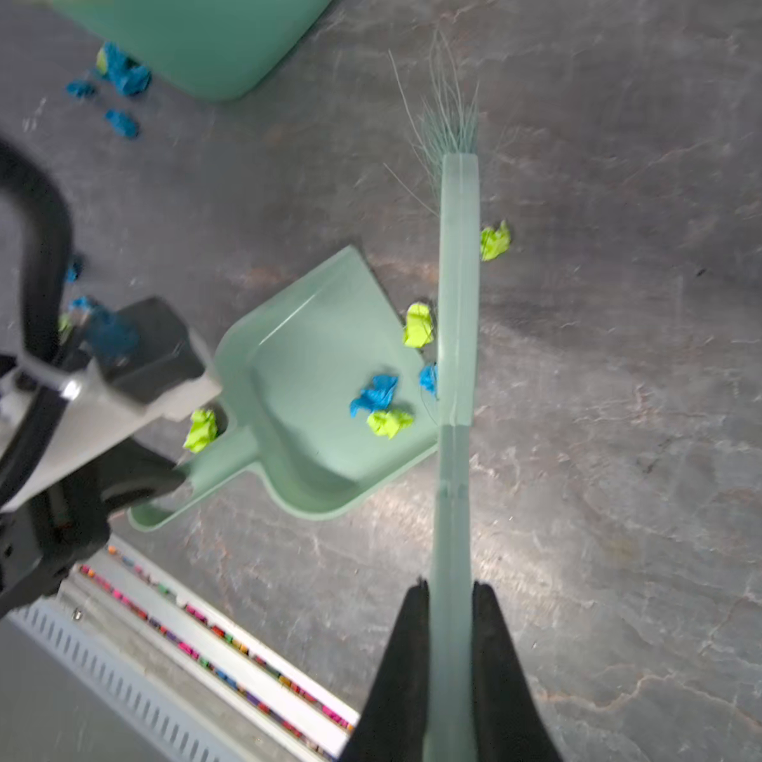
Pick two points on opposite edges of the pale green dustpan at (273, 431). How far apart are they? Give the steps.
Actual size ≈ 13.6 cm
Endpoints: (217, 348), (333, 517)
Size in pixels = √((333 - 217)² + (517 - 348)²) = 205 px
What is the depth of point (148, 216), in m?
0.361
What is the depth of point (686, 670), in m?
0.257
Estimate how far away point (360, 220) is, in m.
0.310
